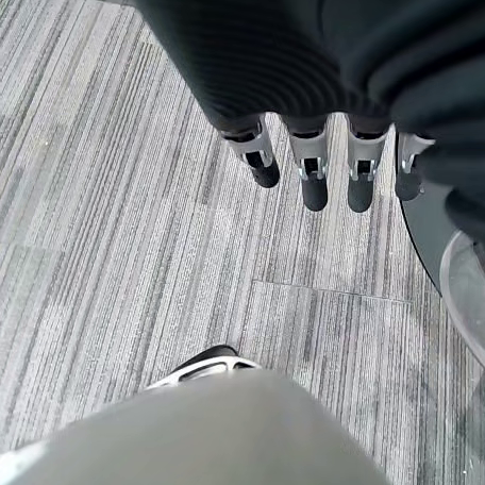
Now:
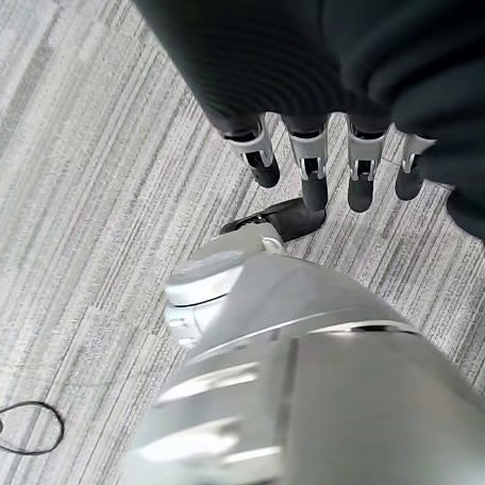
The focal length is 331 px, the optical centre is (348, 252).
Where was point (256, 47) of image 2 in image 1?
on the gripper
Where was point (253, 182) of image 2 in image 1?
[148, 353]
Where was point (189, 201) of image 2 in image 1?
[75, 399]
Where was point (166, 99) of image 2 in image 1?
[30, 296]
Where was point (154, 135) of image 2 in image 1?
[21, 338]
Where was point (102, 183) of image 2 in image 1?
out of view
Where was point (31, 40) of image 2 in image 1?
out of view
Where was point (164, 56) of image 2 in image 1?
[22, 252]
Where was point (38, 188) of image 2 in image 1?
out of view
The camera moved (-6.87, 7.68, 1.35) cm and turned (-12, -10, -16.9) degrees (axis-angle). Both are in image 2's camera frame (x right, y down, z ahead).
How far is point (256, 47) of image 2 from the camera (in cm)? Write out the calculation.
Same point in image 1: it moves with the camera, so can't triangulate
Estimated depth ≈ 6.9 cm
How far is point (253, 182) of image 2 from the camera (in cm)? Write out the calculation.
Same point in image 1: (148, 353)
Lens distortion: small
With the camera's turn undone = (148, 353) rotated by (12, 10, 16.9) degrees = (214, 229)
Parallax in y = 229 − 182 = 47 px
Pixels from centre = 229 − 252 = -23 px
Depth = (focal length × move down − pixels from centre × move ahead) / parallax = (331 × 7.68 − (-23) × 1.35) / 47 = (2542.08 − (-31.05)) / 47 = 2573.13 / 47 = 54.7 cm
